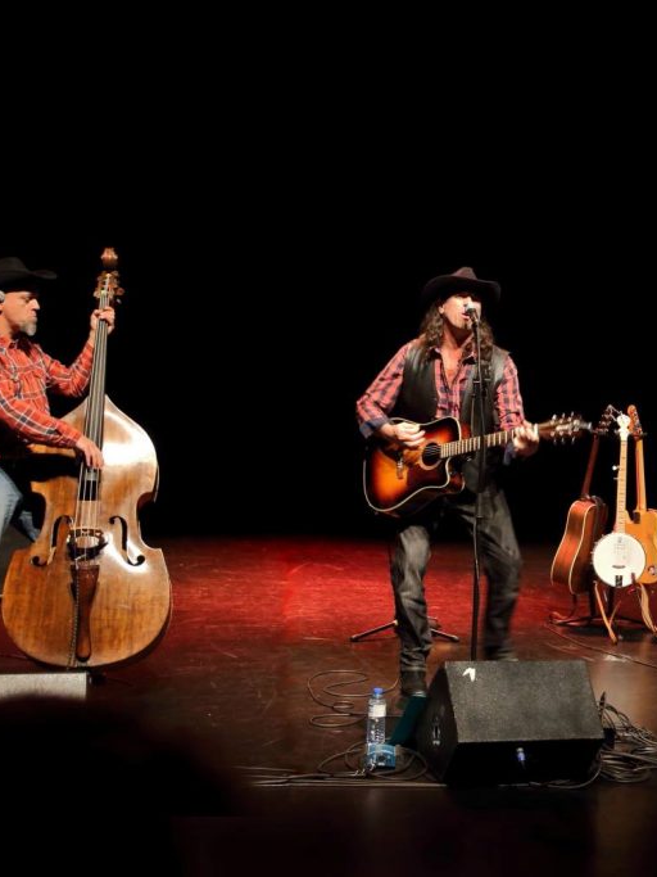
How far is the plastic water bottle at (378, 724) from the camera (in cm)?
362.1
